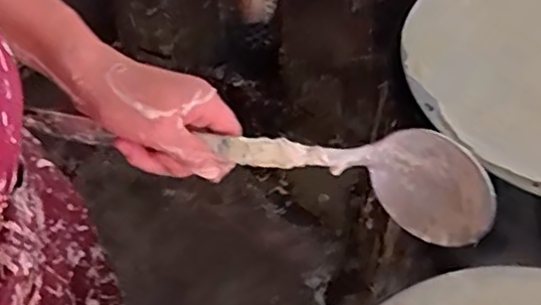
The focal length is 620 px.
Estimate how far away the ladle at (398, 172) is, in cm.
45.2
